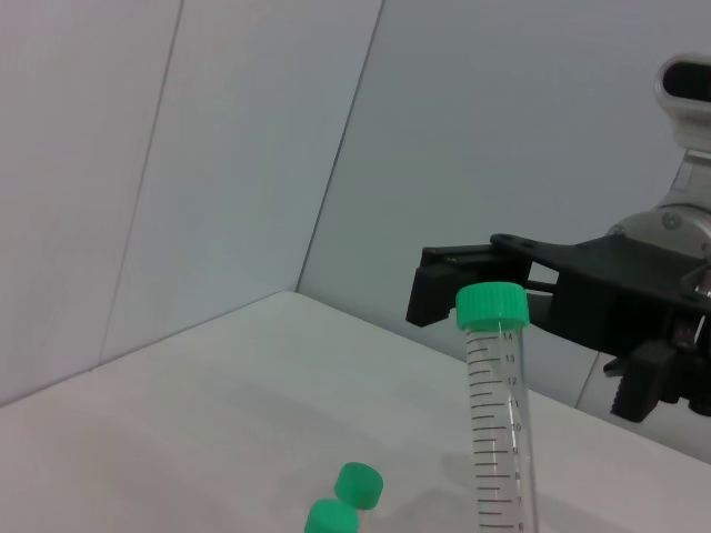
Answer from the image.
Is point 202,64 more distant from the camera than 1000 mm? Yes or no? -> No
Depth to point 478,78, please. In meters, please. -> Approximately 0.795 m.
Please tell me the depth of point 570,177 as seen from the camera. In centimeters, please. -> 78.2 cm from the camera.
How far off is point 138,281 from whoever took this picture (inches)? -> 21.9 in.
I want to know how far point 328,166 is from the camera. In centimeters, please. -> Point 328,166 sits about 84.9 cm away.
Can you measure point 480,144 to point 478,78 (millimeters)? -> I'd say 76 mm.
